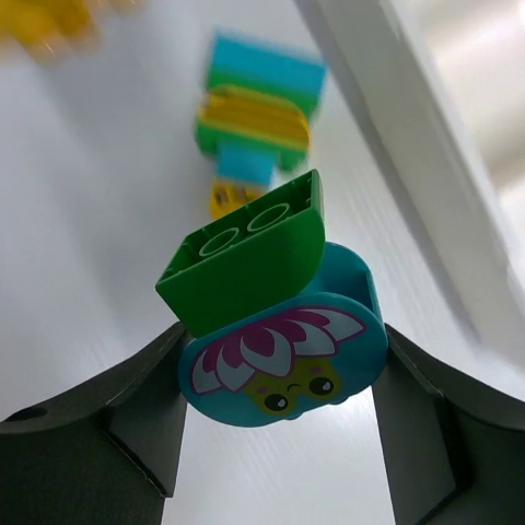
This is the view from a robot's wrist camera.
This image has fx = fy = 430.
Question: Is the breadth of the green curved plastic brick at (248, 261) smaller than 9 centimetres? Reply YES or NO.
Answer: YES

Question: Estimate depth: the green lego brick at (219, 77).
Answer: Roughly 22.9 centimetres from the viewpoint.

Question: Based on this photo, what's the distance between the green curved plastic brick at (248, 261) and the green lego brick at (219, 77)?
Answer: That's roughly 16.1 centimetres.

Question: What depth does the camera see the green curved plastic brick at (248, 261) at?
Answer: Its depth is about 10.6 centimetres.

